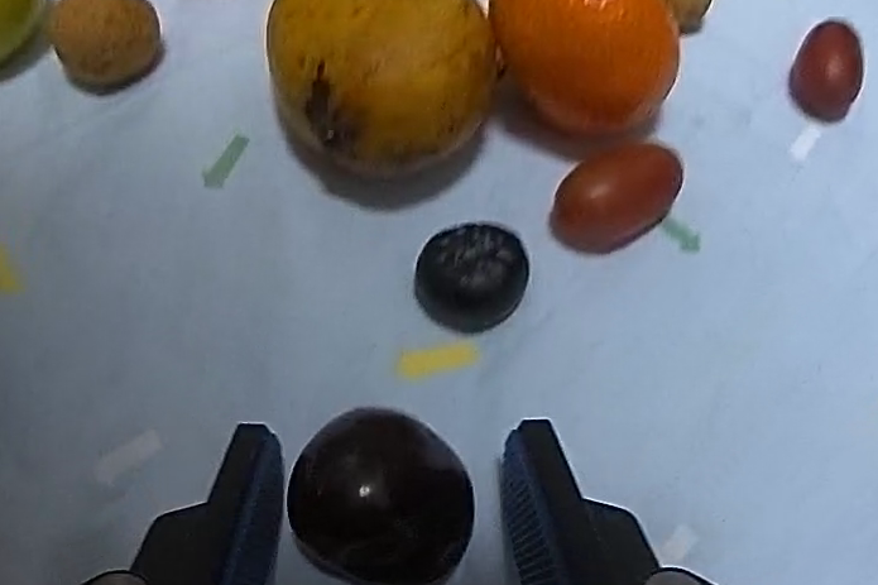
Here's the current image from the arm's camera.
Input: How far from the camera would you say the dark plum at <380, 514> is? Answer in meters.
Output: 0.103 m.
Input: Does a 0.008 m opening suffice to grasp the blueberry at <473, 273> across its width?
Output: No.
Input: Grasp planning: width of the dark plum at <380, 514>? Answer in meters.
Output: 0.028 m.
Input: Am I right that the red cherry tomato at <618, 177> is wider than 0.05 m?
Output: No.
